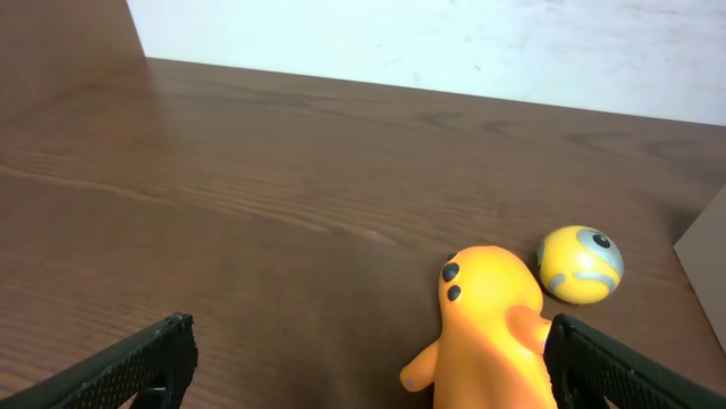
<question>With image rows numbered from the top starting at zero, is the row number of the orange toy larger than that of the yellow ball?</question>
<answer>Yes.</answer>
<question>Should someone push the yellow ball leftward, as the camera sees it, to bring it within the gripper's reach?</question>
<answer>Yes.</answer>
